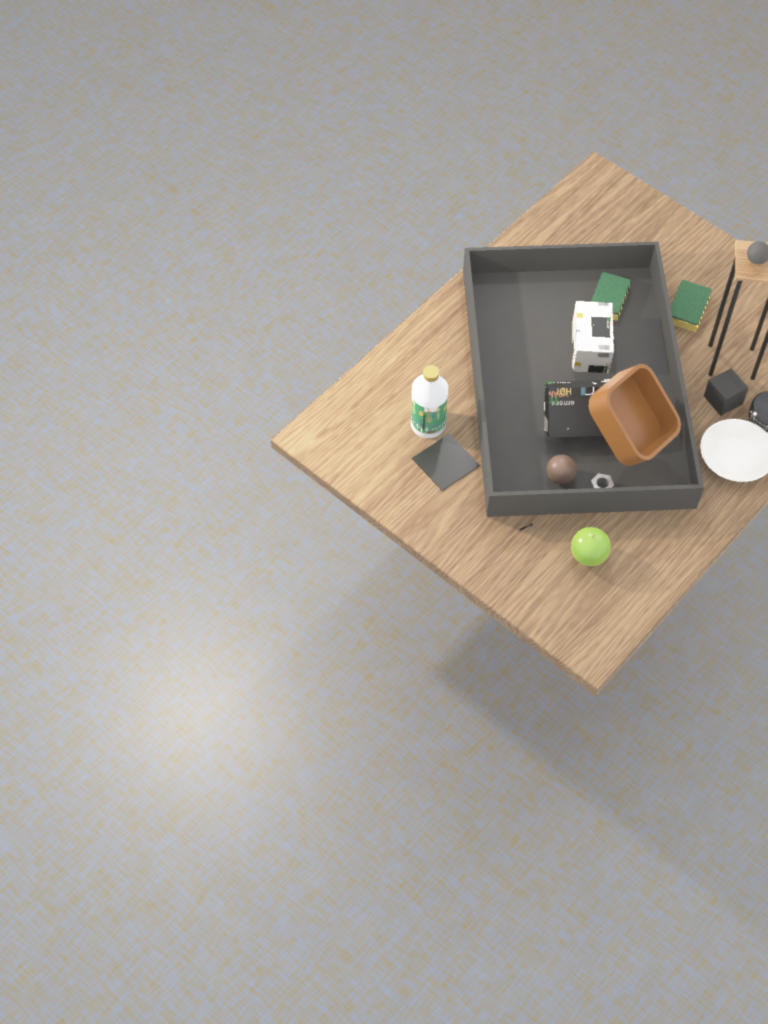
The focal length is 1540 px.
* **the tray seen at (635, 415) camera range:** 2.9 m.
* **the sponge seen at (612, 292) distance from viewpoint:** 3.1 m.
* **the ball seen at (561, 469) camera distance:** 2.9 m.
* **larger camera distance the spot at (45, 77) or the spot at (753, 528):** The spot at (45, 77).
* **the spot at (216, 247) range from camera:** 4.1 m.
* **the spot at (611, 267) camera distance:** 3.2 m.
* **the spot at (411, 1020) range from camera:** 3.0 m.
